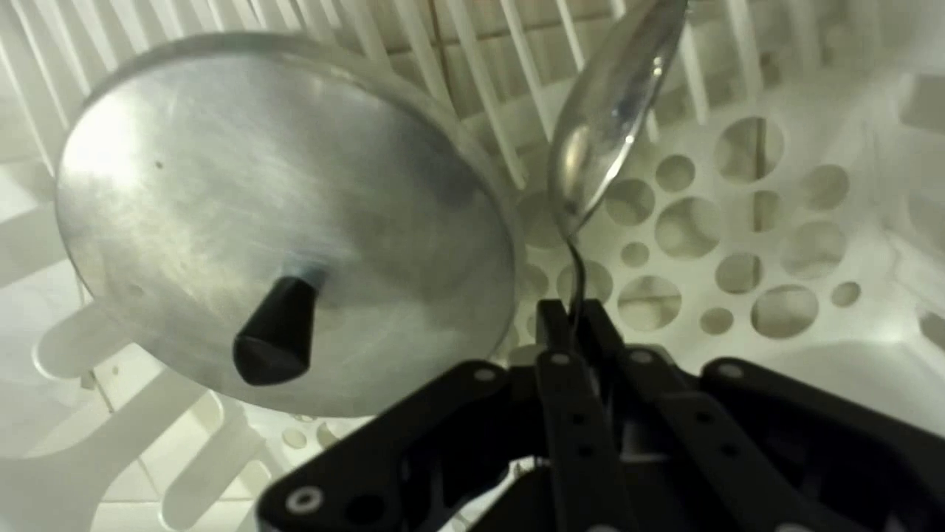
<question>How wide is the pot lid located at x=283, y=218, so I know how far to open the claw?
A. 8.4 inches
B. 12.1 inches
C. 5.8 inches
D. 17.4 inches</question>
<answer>C</answer>
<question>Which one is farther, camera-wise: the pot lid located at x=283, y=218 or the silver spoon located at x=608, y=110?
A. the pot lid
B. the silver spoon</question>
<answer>A</answer>
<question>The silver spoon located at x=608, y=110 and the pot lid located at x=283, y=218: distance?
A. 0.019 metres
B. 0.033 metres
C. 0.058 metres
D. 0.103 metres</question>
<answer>D</answer>
